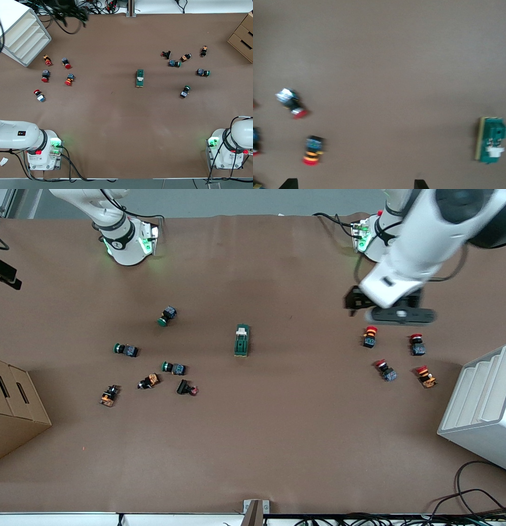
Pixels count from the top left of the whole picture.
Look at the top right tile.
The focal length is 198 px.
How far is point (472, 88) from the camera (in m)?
0.515
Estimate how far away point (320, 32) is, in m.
0.492
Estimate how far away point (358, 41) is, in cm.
49.6
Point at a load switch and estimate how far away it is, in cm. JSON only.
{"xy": [490, 140], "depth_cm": 49.6}
